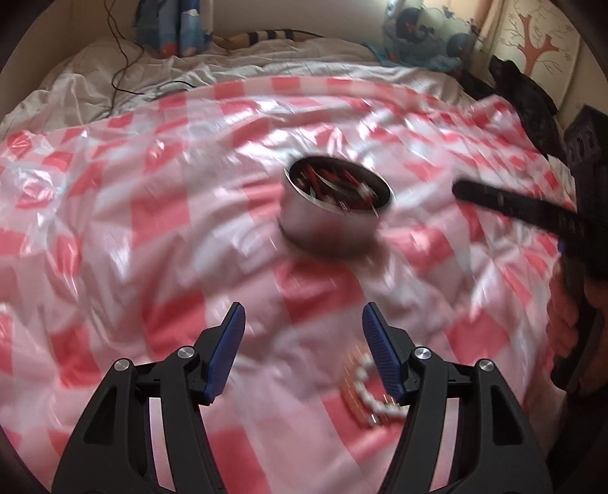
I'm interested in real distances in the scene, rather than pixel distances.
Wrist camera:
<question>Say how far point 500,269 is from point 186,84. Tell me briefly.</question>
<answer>Point 500,269 and point 186,84 are 669 mm apart.</answer>
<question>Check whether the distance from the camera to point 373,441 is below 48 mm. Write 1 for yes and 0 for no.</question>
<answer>0</answer>
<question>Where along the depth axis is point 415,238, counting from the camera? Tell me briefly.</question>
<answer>Point 415,238 lies at roughly 204 mm from the camera.</answer>
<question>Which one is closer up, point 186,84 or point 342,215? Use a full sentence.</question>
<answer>Of point 186,84 and point 342,215, the one in front from the camera's view is point 342,215.</answer>
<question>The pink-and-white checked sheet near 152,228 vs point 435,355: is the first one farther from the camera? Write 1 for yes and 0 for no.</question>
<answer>1</answer>
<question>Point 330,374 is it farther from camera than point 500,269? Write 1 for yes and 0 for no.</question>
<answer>0</answer>
